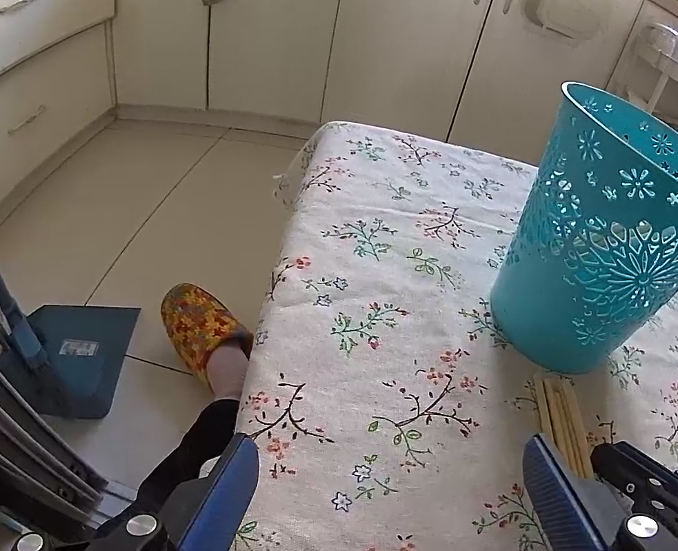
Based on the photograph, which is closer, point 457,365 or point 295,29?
point 457,365

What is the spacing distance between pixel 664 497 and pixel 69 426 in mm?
768

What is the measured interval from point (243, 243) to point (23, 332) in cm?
53.4

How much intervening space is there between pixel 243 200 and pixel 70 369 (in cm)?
58.2

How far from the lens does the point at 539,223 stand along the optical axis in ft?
0.711

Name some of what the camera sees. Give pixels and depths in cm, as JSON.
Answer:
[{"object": "flowered tablecloth", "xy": [391, 377], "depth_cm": 23.2}, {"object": "blue dustpan", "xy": [81, 355], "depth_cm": 65.4}, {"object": "teal cut-out plastic basket", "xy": [605, 265], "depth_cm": 18.3}]

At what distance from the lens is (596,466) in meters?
0.187

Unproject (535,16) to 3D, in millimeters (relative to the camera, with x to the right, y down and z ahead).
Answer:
(439, -640, 799)

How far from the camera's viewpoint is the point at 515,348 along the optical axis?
26.0 cm

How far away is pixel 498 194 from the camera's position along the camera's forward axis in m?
0.390

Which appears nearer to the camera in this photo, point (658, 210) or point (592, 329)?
point (658, 210)

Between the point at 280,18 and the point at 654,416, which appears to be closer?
the point at 654,416

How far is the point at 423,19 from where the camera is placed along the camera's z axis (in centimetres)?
92.7

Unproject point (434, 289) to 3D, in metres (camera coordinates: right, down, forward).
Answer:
(0.065, 0.009, 0.283)

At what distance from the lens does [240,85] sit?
116.1cm

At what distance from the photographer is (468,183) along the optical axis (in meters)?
0.393

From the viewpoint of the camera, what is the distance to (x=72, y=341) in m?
0.673

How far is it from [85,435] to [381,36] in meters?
1.099
